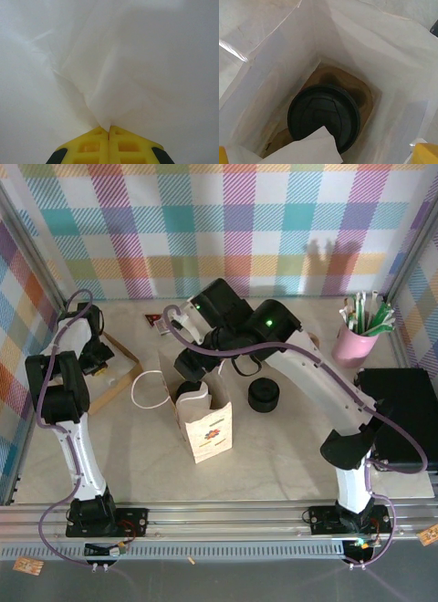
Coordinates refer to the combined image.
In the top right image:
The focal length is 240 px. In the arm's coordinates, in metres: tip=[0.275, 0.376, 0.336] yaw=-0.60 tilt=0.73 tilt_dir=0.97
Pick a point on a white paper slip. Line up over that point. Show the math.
White paper slip: pixel (300, 158)
Spot straight below the gripper: (318, 144)
Offset right in the image: about -0.019 m
Offset up in the image: about -0.014 m
Image right, in the arm's axes = (cos(yaw), sin(yaw)) = (cos(-0.60), sin(-0.60)) = (0.825, -0.565)
Image up, in the arm's axes = (-sin(yaw), cos(yaw)) = (0.565, 0.825)
Move = offset right * image right + offset up * image up = -0.019 * (0.825, -0.565) + (-0.014) * (0.565, 0.825) = (-0.024, -0.001) m
Target = tip + move = (0.275, 0.376) + (-0.024, -0.001) = (0.251, 0.375) m
Distance to move = sqrt((-0.024)^2 + (-0.001)^2) = 0.024 m
Lined up before moving (within 0.02 m)? 0.024 >= 0.02, so no
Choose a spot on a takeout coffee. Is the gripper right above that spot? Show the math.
Takeout coffee: pixel (324, 118)
Spot straight below the gripper: (318, 144)
Offset right in the image: about 0.007 m
Offset up in the image: about 0.028 m
Image right, in the arm's axes = (cos(yaw), sin(yaw)) = (cos(-0.60), sin(-0.60)) = (0.825, -0.565)
Image up, in the arm's axes = (-sin(yaw), cos(yaw)) = (0.565, 0.825)
Move = offset right * image right + offset up * image up = 0.007 * (0.825, -0.565) + 0.028 * (0.565, 0.825) = (0.022, 0.019) m
Target = tip + move = (0.275, 0.376) + (0.022, 0.019) = (0.297, 0.395) m
Distance to move = sqrt(0.022^2 + 0.019^2) = 0.029 m
Lined up (within 0.02 m)? 0.029 >= 0.02, so no
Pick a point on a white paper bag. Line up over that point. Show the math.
White paper bag: pixel (389, 63)
Spot straight below the gripper: (318, 144)
Offset right in the image: about 0.071 m
Offset up in the image: about 0.077 m
Image right, in the arm's axes = (cos(yaw), sin(yaw)) = (cos(-0.60), sin(-0.60)) = (0.825, -0.565)
Image up, in the arm's axes = (-sin(yaw), cos(yaw)) = (0.565, 0.825)
Move = offset right * image right + offset up * image up = 0.071 * (0.825, -0.565) + 0.077 * (0.565, 0.825) = (0.102, 0.023) m
Target = tip + move = (0.275, 0.376) + (0.102, 0.023) = (0.377, 0.399) m
Distance to move = sqrt(0.102^2 + 0.023^2) = 0.105 m
Lined up before moving (within 0.02 m)? 0.105 >= 0.02, so no
